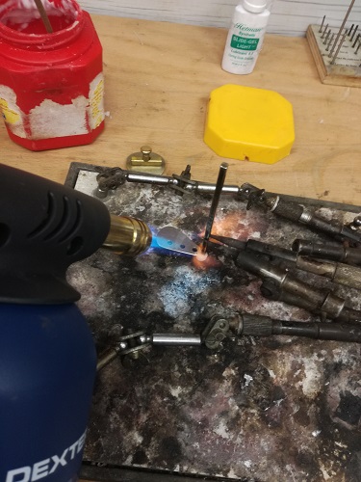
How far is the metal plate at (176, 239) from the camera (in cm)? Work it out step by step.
Edges: (154, 234), (198, 250)
Physical size across the line of sight ~ 3.3 cm
Apparent size = sqrt((198 - 154)**2 + (250 - 234)**2) = 47 px
Focal length ~ 380 px
Distance from the camera = focal length * physical size / apparent size = 380 * 3.3 / 47 = 26.7 cm
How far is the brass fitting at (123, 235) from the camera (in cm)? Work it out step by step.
Edges: (109, 230), (151, 242)
Physical size across the line of sight ~ 2.6 cm
Apparent size = sqrt((151 - 109)**2 + (242 - 230)**2) = 44 px
Distance from the camera = focal length * physical size / apparent size = 380 * 2.6 / 44 = 22.5 cm
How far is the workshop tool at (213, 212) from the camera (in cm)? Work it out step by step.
Edges: (224, 162), (203, 252)
Physical size across the line of sight ~ 5.7 cm
Apparent size = sqrt((224 - 203)**2 + (252 - 162)**2) = 92 px
Distance from the camera = focal length * physical size / apparent size = 380 * 5.7 / 92 = 23.5 cm
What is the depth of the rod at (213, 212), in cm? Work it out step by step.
Edges: (225, 162), (203, 252)
Physical size across the line of sight ~ 5.7 cm
Apparent size = sqrt((225 - 203)**2 + (252 - 162)**2) = 93 px
Distance from the camera = focal length * physical size / apparent size = 380 * 5.7 / 93 = 23.3 cm
